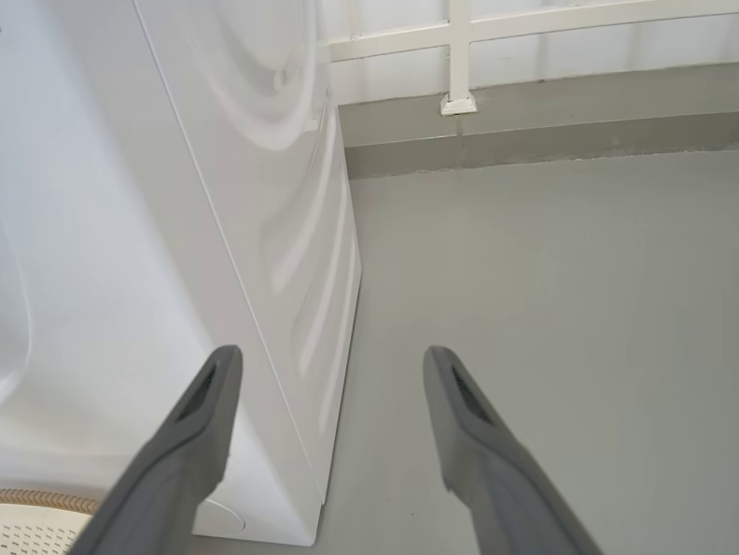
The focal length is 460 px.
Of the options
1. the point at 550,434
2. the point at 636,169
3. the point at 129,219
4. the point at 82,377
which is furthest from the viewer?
the point at 636,169

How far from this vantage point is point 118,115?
0.173 metres

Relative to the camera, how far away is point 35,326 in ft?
0.779

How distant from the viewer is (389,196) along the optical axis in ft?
3.297

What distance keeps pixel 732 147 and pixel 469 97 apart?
525 mm

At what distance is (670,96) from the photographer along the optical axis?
40.70 inches

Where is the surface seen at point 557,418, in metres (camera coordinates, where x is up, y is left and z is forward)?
(-0.165, -0.219, 0.547)

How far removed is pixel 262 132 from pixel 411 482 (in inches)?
15.39

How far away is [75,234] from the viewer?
196 millimetres

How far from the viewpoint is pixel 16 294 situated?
23.4cm

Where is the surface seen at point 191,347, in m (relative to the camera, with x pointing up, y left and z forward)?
(-0.038, 0.097, 0.239)

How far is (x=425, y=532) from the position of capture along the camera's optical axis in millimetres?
454

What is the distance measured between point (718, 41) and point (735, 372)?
0.913m

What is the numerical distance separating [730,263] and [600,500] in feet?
1.526

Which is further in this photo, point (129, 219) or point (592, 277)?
point (592, 277)

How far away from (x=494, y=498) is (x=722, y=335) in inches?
27.61

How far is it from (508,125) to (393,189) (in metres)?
0.269

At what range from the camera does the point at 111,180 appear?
0.584 feet

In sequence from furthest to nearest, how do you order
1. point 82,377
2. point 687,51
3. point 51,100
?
point 687,51
point 82,377
point 51,100

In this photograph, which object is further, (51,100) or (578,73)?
(578,73)

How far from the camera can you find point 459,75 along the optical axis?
42.88 inches

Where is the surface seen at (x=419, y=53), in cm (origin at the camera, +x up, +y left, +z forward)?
(52.1, -11.2, 114.2)

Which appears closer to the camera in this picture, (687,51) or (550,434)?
(550,434)
